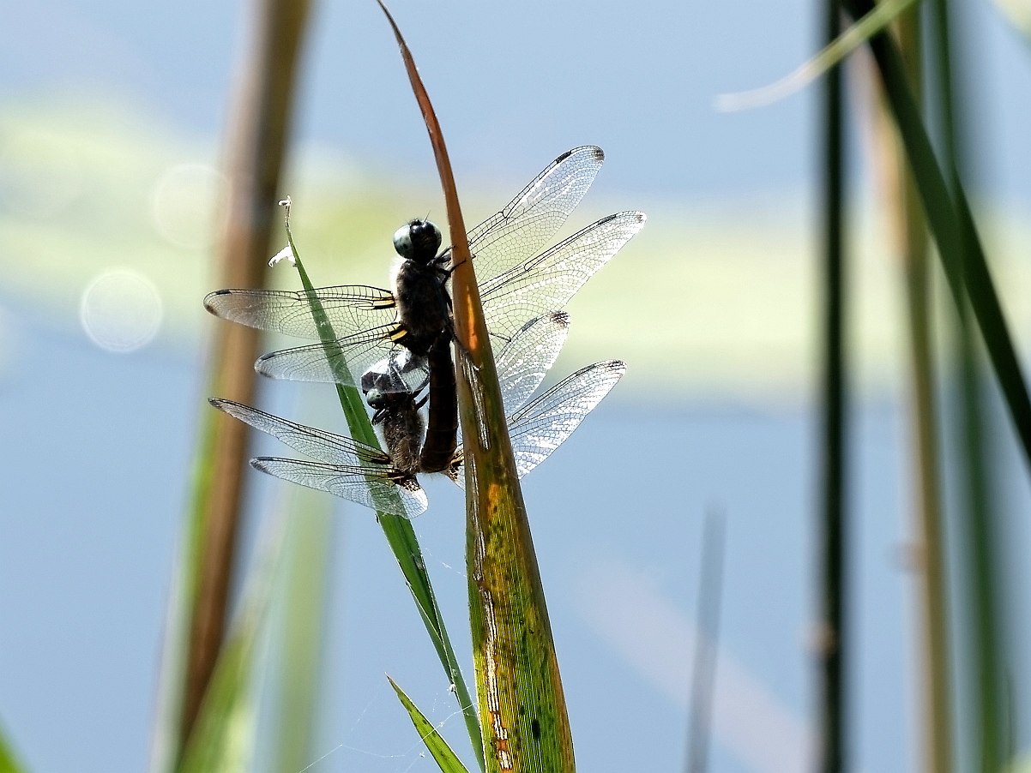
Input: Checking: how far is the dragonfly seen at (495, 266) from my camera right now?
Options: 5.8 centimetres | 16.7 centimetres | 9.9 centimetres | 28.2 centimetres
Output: 28.2 centimetres
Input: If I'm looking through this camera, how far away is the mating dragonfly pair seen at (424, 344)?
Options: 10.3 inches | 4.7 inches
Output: 10.3 inches
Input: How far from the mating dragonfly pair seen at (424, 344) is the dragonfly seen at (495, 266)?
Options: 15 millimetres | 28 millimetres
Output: 28 millimetres
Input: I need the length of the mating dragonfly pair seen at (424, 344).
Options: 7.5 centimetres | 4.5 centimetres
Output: 7.5 centimetres
